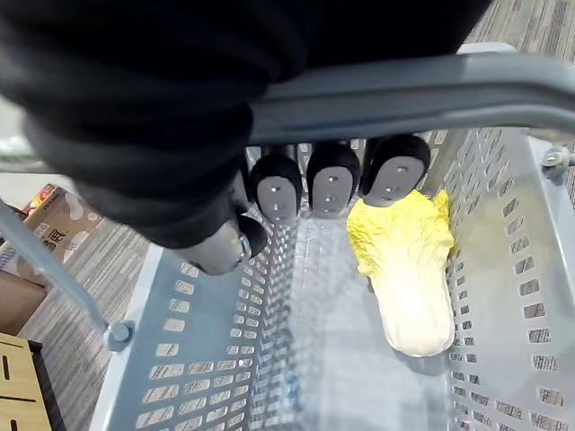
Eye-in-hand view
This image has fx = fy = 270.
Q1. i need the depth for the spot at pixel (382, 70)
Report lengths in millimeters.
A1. 57 mm.

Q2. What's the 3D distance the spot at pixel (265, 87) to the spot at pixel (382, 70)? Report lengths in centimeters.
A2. 2.5 cm.

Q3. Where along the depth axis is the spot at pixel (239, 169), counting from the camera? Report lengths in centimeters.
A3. 7.1 cm.

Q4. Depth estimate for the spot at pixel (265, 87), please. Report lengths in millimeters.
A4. 56 mm.

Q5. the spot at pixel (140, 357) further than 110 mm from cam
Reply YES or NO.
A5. YES.

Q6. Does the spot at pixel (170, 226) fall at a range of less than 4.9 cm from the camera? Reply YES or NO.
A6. NO.

